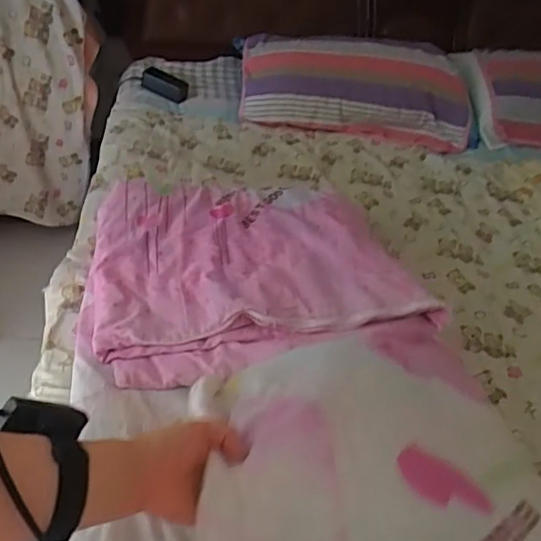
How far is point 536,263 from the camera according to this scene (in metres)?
1.254

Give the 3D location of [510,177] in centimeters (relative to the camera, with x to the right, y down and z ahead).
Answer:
(65.8, -25.4, 153.8)

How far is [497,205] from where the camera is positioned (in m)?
1.425

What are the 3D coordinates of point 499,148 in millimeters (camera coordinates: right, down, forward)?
(686, -365, 1680)

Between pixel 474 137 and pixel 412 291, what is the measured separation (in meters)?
0.935

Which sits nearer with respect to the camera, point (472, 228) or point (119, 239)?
point (119, 239)

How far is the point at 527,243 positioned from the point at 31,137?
134.8 cm

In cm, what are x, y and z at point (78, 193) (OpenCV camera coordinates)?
(-60.6, -24.2, 177.2)

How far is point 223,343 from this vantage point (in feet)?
2.847

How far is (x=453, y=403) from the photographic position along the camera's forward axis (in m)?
0.646

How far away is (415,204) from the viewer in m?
1.377

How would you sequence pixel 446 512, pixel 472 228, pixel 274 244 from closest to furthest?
pixel 446 512 → pixel 274 244 → pixel 472 228

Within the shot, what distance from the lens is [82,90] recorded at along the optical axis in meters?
1.543

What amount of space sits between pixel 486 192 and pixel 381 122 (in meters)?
0.364

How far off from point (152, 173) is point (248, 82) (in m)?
0.492

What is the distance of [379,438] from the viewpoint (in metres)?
0.509

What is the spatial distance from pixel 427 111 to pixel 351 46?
35.8cm

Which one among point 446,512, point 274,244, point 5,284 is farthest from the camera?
point 5,284

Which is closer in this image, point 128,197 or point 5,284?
point 128,197

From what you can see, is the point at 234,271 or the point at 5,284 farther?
the point at 5,284

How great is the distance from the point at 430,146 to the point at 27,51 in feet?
3.677

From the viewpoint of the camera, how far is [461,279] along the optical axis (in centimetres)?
116.5

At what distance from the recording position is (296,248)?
1.005 metres
